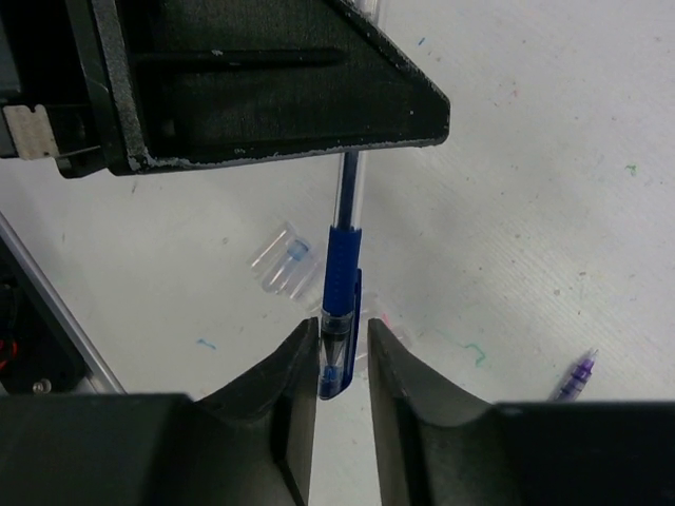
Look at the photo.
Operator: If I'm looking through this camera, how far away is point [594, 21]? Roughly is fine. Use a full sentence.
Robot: The camera is separated from point [594, 21] by 10 in.
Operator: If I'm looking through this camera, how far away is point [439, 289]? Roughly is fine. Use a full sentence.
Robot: The camera is separated from point [439, 289] by 11 in.
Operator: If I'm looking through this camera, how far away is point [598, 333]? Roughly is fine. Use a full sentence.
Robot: The camera is separated from point [598, 333] by 10 in.
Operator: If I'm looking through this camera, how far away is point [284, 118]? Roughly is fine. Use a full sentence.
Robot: The camera is separated from point [284, 118] by 4 in.
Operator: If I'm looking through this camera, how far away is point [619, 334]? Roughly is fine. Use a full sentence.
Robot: The camera is separated from point [619, 334] by 10 in.
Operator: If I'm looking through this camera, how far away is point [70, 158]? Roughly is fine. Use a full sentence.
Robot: The camera is separated from point [70, 158] by 3 in.
